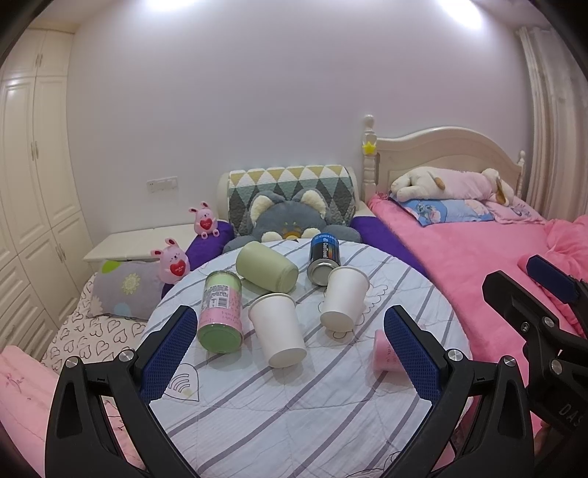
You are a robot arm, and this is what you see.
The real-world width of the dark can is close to 58 mm.
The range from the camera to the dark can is 404 mm.
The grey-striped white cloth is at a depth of 200 mm.
